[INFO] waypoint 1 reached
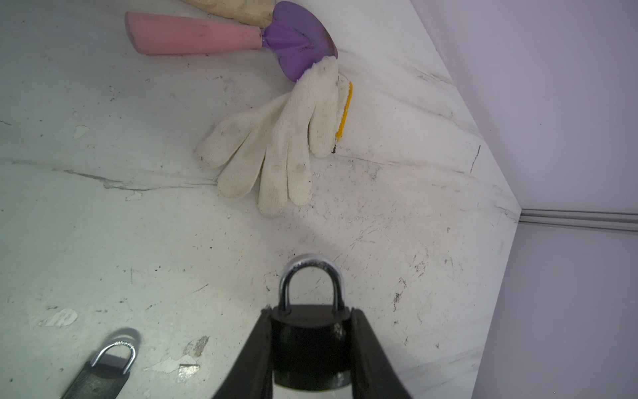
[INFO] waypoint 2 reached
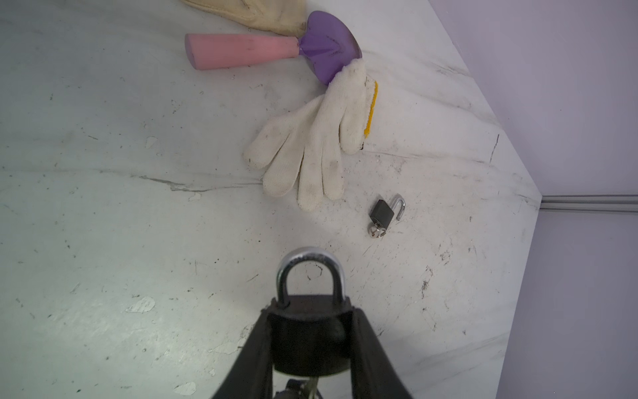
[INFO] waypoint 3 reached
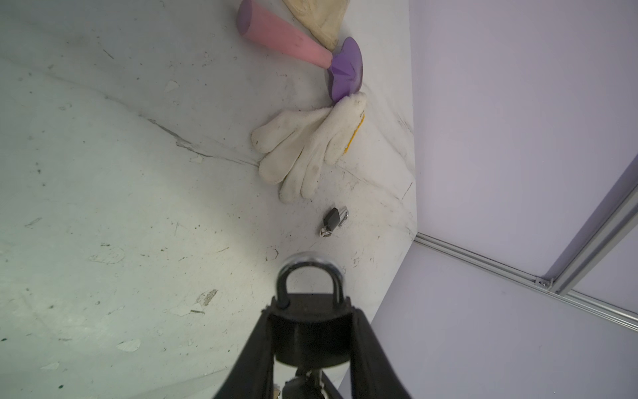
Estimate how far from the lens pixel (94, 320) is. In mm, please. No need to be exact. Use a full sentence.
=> Relative to the camera, pixel (94, 320) sits at a depth of 173 mm.
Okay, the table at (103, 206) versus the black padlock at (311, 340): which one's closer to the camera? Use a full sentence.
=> In this photo, of the table at (103, 206) and the black padlock at (311, 340), the one closer to the camera is the black padlock.
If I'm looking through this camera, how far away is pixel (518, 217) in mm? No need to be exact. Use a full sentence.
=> From the lens, pixel (518, 217) is about 572 mm away.
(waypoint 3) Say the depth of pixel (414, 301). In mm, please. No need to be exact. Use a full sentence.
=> The estimated depth of pixel (414, 301) from the camera is 752 mm.
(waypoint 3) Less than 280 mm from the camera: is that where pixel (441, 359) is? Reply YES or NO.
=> NO
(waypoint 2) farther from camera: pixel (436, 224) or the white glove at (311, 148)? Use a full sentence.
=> Comparing pixel (436, 224) with the white glove at (311, 148), the object at greater depth is pixel (436, 224).
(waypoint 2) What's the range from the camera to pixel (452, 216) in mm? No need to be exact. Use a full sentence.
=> From where the picture was taken, pixel (452, 216) is about 404 mm away.
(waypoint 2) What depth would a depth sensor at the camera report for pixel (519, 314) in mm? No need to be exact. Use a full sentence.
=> Pixel (519, 314) lies at roughly 550 mm from the camera.
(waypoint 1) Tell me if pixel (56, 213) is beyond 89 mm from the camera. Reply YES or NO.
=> YES
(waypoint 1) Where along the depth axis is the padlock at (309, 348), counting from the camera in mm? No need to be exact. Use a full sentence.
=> In camera coordinates, the padlock at (309, 348) has a depth of 83 mm.
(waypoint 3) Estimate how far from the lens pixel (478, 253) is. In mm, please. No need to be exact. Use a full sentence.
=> The camera is separated from pixel (478, 253) by 754 mm.
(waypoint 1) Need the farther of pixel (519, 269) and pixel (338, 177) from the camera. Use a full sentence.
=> Of the two, pixel (519, 269) and pixel (338, 177), the farther is pixel (519, 269).
